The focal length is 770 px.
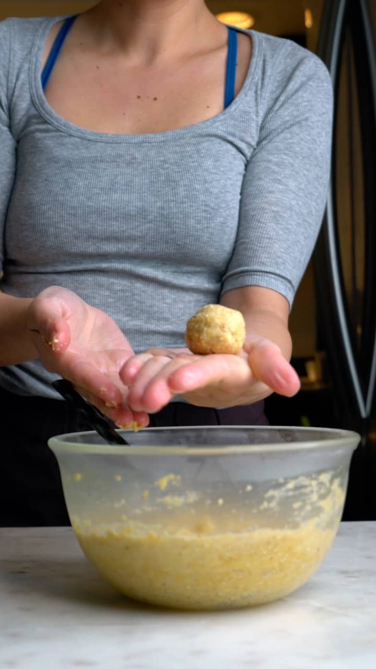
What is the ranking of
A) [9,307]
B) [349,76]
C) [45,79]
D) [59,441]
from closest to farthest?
[59,441]
[9,307]
[45,79]
[349,76]

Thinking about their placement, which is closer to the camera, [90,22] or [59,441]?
[59,441]

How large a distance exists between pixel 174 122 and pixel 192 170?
10 cm

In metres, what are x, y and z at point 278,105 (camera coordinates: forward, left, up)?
(1.22, -0.14, 0.37)

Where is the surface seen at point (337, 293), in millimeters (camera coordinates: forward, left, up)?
(2176, -425, 115)

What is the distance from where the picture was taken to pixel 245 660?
540 mm

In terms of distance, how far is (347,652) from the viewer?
55 centimetres

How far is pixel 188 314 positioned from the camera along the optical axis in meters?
1.19

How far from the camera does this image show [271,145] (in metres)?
1.21

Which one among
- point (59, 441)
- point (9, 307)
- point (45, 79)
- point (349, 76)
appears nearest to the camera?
point (59, 441)

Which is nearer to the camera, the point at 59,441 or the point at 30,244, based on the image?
the point at 59,441

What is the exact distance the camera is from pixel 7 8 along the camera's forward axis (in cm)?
296

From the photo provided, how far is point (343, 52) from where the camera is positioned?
7.05 ft

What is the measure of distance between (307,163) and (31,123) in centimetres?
45

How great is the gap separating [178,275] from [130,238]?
10cm

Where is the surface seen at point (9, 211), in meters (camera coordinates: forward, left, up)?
(1.22, 0.29, 0.20)

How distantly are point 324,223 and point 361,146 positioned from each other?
0.24 meters

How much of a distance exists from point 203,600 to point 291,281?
2.05ft

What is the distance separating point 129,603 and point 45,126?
2.66 feet

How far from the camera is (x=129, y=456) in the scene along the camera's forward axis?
61 cm

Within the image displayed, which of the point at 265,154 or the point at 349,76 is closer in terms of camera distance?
the point at 265,154

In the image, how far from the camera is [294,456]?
62cm

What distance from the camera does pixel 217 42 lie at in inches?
52.8
